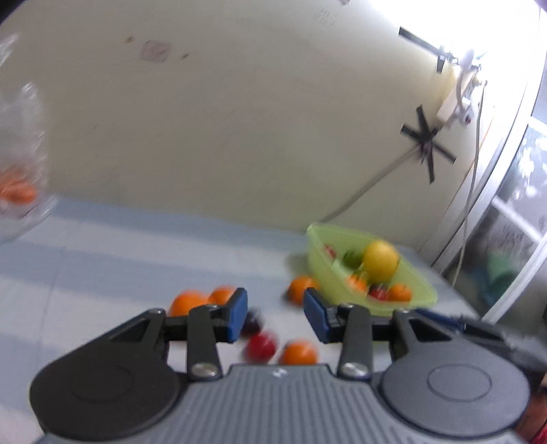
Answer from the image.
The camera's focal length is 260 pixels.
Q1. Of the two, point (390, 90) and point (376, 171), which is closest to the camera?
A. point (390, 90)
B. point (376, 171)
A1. A.

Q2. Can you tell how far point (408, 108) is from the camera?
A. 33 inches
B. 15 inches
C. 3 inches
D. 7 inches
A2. B.

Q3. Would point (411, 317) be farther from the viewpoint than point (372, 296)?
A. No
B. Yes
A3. A.

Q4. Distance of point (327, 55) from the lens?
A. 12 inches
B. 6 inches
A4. A.

